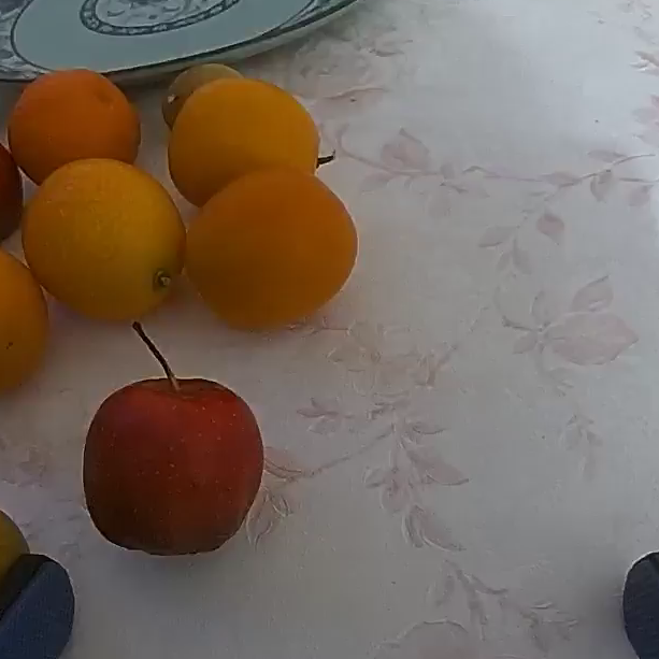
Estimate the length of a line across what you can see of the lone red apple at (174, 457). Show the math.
Physical size ~ 3.1 cm
Edge pixels: (133, 550), (209, 379)
Size in pixels = sqrt((209 - 133)**2 + (550 - 379)**2) = 187 px
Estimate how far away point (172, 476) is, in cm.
9.9
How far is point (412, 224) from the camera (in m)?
0.161
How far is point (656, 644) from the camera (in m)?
0.094
